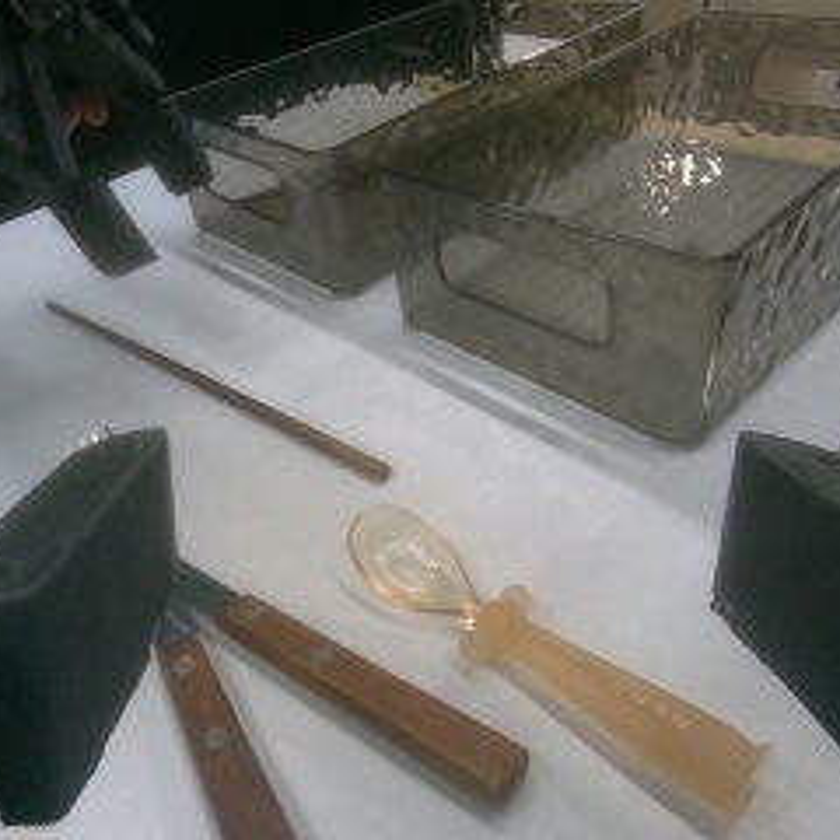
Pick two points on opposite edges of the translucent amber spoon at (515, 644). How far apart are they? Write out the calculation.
Real span ≈ 13.5 cm
Edge pixels: (352, 537), (750, 799)
Span in pixels = √((750 − 352)² + (799 − 537)²) = 476 px
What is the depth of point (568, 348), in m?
0.284
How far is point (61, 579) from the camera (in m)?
0.068
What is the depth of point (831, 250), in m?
0.279
